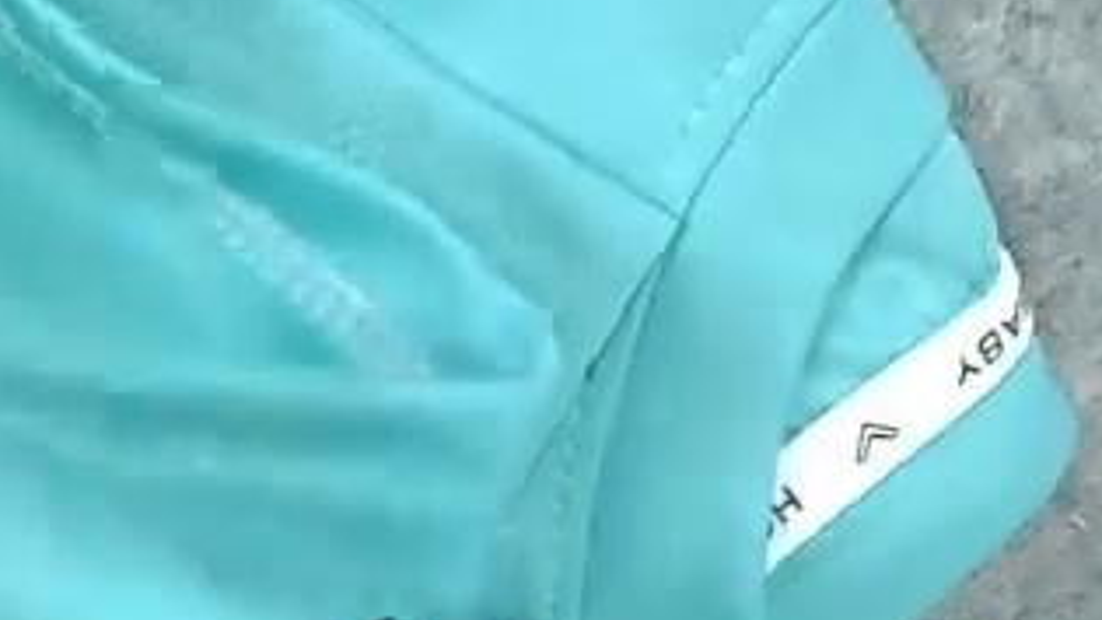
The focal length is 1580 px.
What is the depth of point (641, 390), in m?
0.162
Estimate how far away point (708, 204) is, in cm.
16.2
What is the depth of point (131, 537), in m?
0.161
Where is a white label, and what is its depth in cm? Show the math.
Location: (897, 439)
Edges: (774, 522), (1022, 295)
Size in the image = √((1022 - 774)² + (522 - 295)²) = 336 px
Actual size ≈ 3.8 cm
Depth = focal length · actual size / size in the image = 1580 · 3.8 / 336 = 17.9 cm
